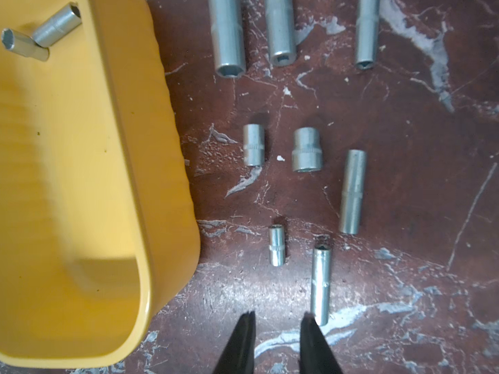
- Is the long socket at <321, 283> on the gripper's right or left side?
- Right
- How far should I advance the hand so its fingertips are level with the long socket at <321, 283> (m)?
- 0.045m
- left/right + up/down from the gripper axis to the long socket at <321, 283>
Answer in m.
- Right 0.028m, down 0.024m
